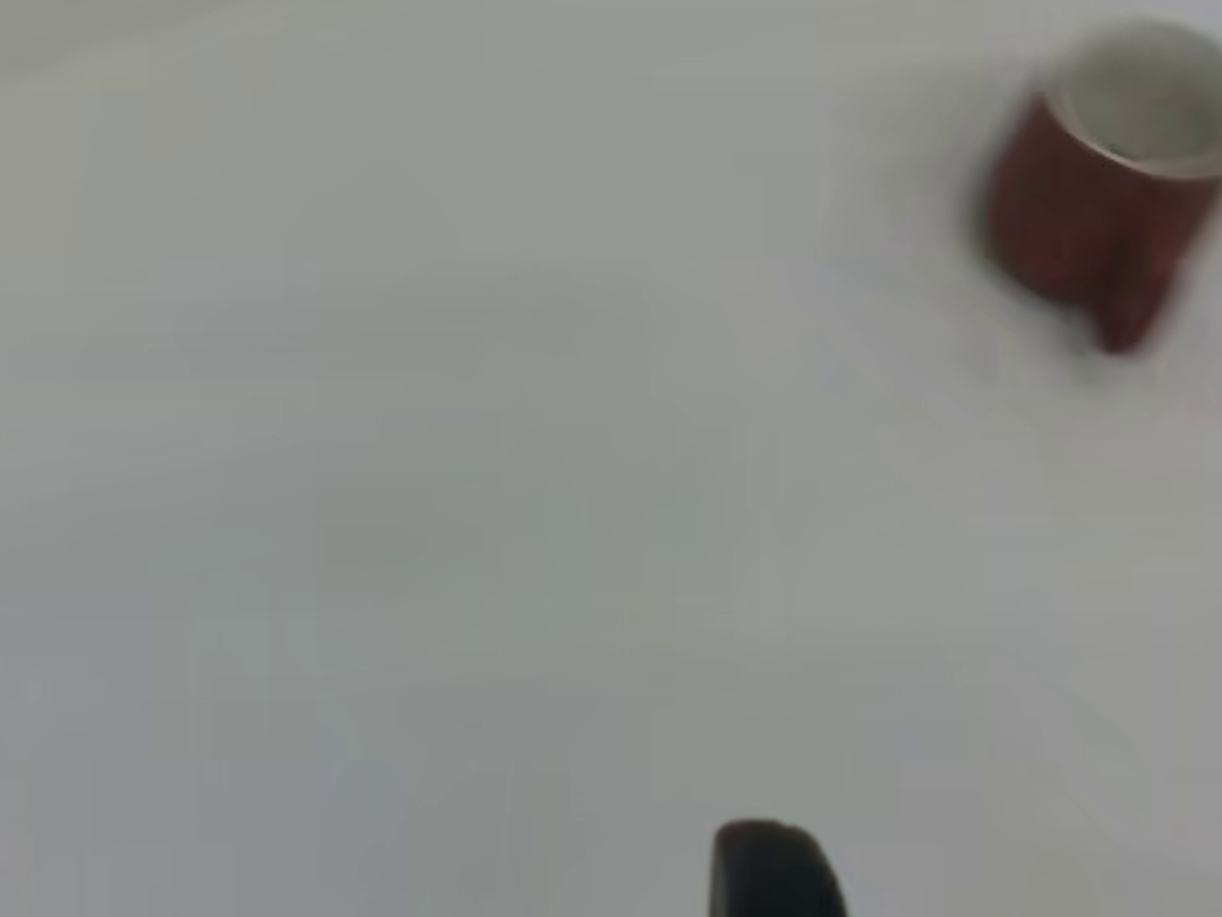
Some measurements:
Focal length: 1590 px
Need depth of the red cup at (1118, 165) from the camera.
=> The camera is separated from the red cup at (1118, 165) by 54.5 centimetres.
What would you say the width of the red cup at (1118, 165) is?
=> The span of the red cup at (1118, 165) from edge to edge is 7.3 centimetres.
